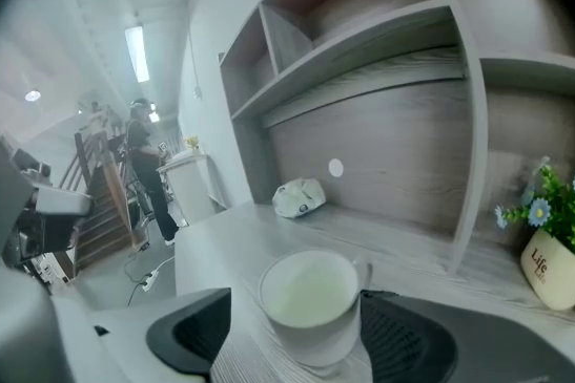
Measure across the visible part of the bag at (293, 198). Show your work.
Real size ≈ 15.7 cm
Edges: (273, 207), (322, 187)
Size in pixels = √((322 - 273)² + (207 - 187)²) = 53 px
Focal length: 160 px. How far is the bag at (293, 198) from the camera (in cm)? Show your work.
Distance = focal length · real size / size in pixels = 160 · 15.7 / 53 = 47.4 cm
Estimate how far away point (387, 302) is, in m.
0.062
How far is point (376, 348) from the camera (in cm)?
6.1
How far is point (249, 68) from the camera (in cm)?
48.3
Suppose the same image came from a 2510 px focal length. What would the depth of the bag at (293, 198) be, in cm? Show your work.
Distance = focal length · real size / size in pixels = 2510 · 15.7 / 53 = 743.5 cm
